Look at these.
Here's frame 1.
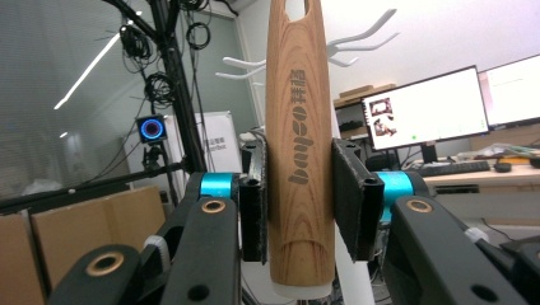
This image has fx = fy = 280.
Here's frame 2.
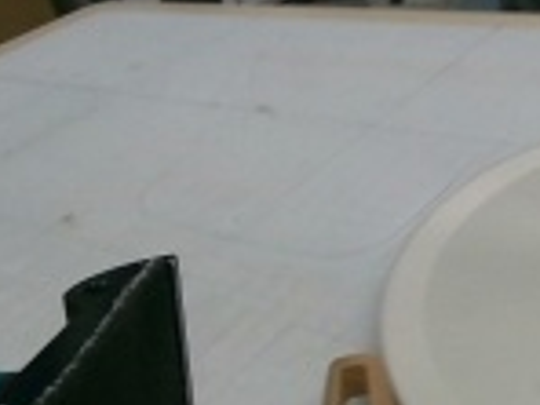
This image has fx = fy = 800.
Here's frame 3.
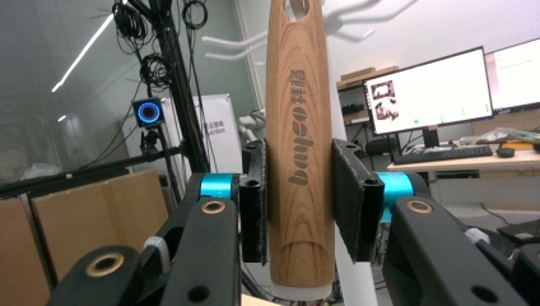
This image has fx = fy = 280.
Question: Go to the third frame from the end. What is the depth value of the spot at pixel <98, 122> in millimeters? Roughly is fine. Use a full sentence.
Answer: Along the camera's viewing axis, the spot at pixel <98, 122> is 2360 mm out.

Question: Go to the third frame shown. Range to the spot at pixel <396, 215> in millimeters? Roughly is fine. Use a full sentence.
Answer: In camera coordinates, the spot at pixel <396, 215> has a depth of 68 mm.

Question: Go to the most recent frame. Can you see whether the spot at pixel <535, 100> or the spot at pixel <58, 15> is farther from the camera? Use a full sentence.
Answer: As for the spot at pixel <535, 100> and the spot at pixel <58, 15>, the farther away is the spot at pixel <58, 15>.

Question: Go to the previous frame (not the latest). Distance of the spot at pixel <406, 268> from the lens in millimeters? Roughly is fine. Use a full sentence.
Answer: From the lens, the spot at pixel <406, 268> is about 256 mm away.

